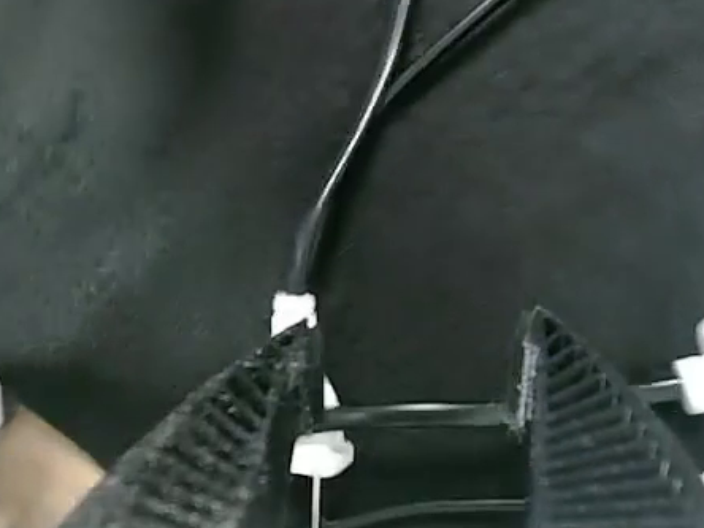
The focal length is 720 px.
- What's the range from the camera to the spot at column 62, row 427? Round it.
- 19 centimeters
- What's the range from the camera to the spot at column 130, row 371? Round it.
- 19 centimeters
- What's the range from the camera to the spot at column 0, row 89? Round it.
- 20 centimeters
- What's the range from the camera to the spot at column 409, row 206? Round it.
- 18 centimeters
